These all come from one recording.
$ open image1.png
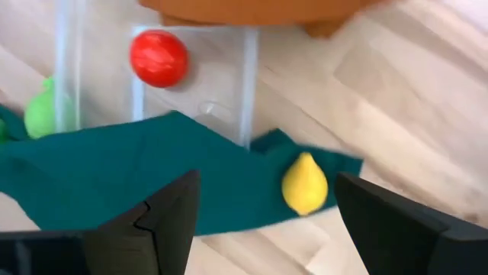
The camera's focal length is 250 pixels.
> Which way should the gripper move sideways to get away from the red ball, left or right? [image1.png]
right
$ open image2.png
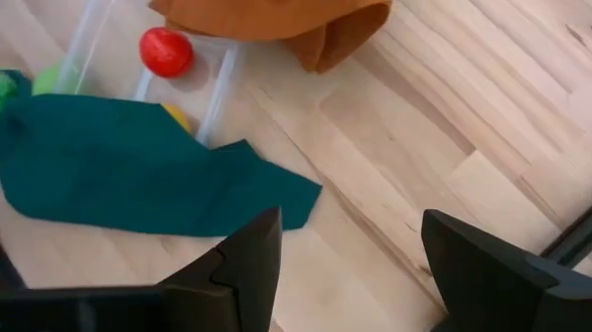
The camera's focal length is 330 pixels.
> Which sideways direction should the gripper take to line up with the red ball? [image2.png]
left
